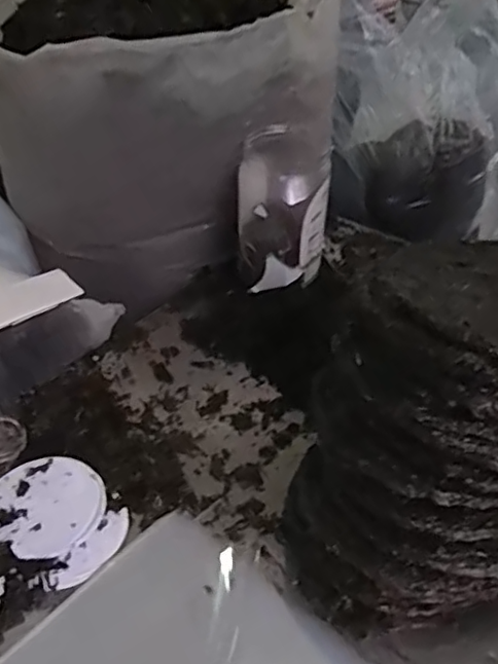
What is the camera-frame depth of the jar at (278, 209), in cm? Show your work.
Edges: (283, 125), (274, 290)
Actual size across the view ~ 23.0 cm
Size in the image = sqrt((283 - 274)**2 + (290 - 125)**2) = 165 px
Focal length ~ 620 px
Distance from the camera = focal length * actual size / size in the image = 620 * 23.0 / 165 = 86.4 cm
